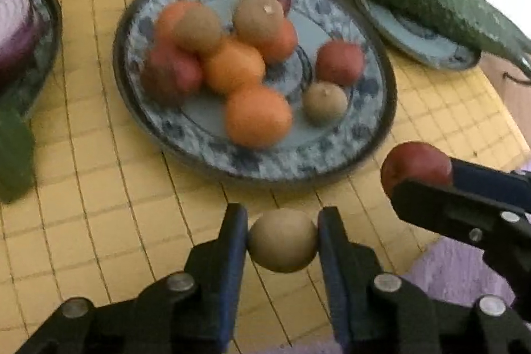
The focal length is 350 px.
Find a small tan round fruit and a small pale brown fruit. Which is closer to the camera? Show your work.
Small tan round fruit: at (282, 237), depth ≈ 10.9 cm
Small pale brown fruit: at (259, 13), depth ≈ 16.4 cm
Compare the depths: 10.9 < 16.4
Answer: small tan round fruit
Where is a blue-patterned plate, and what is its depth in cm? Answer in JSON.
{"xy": [310, 155], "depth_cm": 18.7}
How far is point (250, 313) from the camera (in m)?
0.145
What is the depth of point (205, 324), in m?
0.069
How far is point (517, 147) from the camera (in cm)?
26.1
